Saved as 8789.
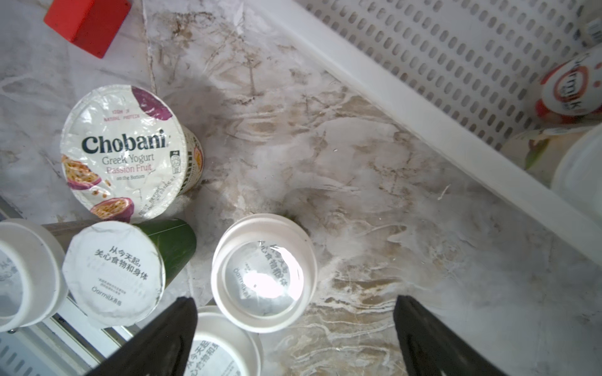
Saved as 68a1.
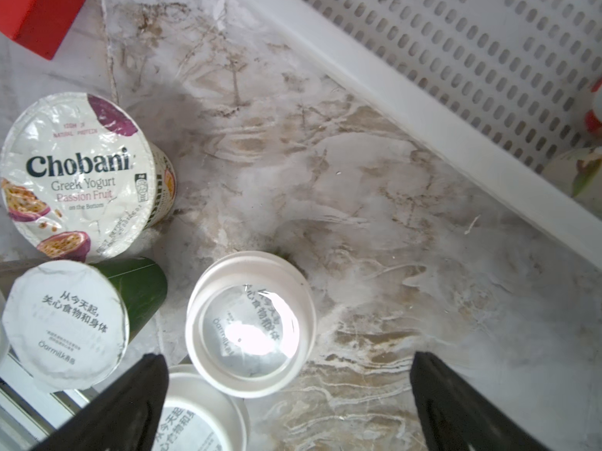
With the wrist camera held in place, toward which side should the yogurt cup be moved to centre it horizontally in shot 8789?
right
